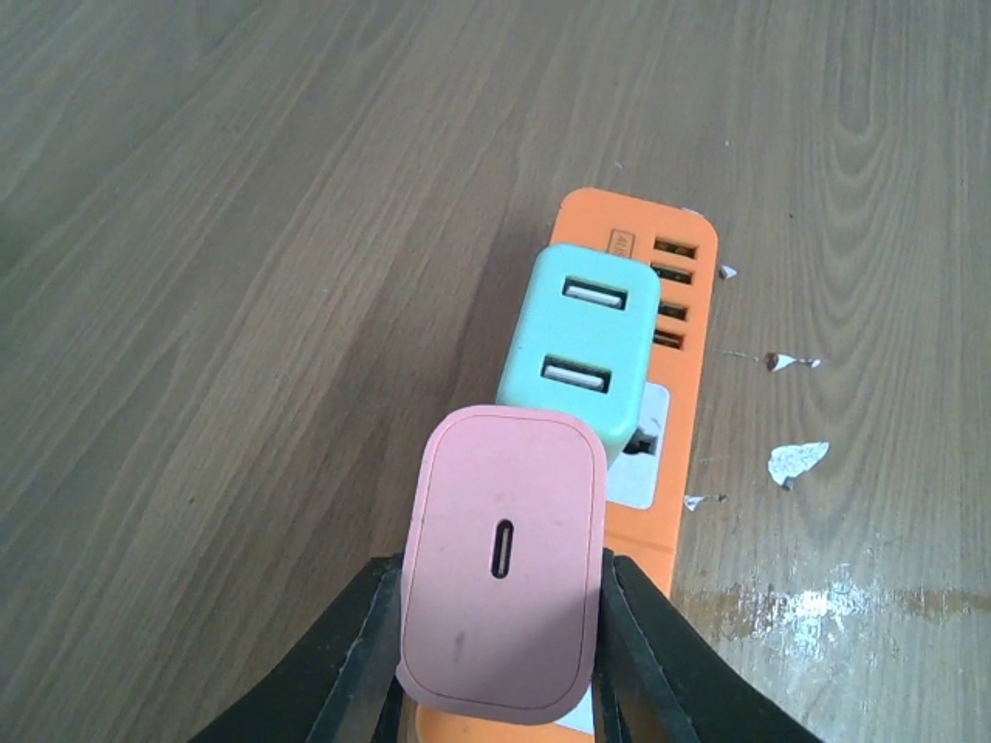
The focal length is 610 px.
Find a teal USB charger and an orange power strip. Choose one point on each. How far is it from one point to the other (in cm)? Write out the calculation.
Teal USB charger: pixel (579, 352), depth ≈ 11.2 cm
Orange power strip: pixel (669, 239), depth ≈ 18.1 cm
Offset in the image plane ≈ 5.2 cm
Depth offset = 18.1 - 11.2 = 6.9 cm
Distance = sqrt(offset in the image plane^2 + depth offset^2) = sqrt(5.2^2 + 6.9^2) = 8.6 cm
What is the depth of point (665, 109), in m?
0.249
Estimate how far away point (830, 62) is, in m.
0.269
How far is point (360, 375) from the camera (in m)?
0.190
